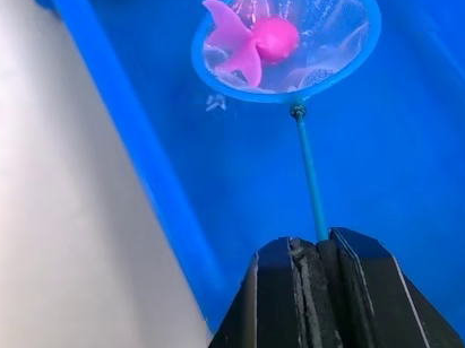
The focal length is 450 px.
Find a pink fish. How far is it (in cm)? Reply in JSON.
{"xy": [269, 43], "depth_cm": 17.6}
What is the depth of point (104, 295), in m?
0.193
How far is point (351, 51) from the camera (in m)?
0.170
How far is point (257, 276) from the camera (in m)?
0.070
